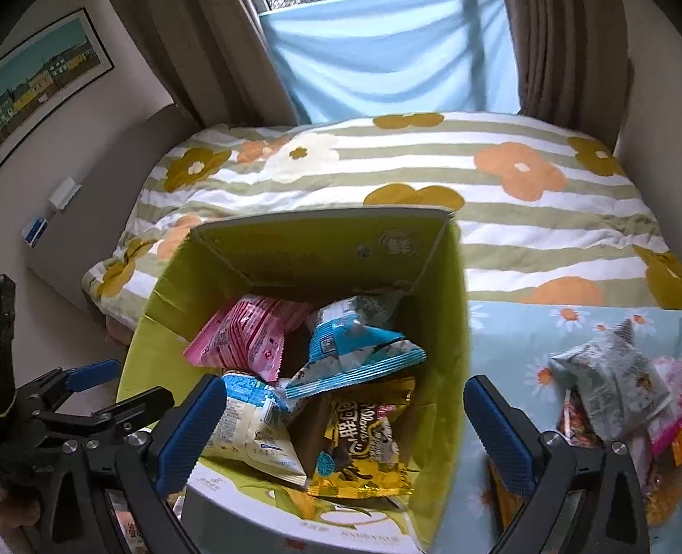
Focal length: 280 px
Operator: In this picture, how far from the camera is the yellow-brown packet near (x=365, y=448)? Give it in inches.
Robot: 7.7 inches
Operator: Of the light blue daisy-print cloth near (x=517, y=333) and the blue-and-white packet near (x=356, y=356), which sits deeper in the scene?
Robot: the light blue daisy-print cloth
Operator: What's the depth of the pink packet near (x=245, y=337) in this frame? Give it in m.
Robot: 0.260 meters
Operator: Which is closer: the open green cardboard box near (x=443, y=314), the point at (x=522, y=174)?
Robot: the open green cardboard box near (x=443, y=314)
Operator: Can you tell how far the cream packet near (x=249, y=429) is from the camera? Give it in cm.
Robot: 19.4 centimeters
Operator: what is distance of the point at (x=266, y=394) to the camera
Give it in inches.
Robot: 8.9 inches
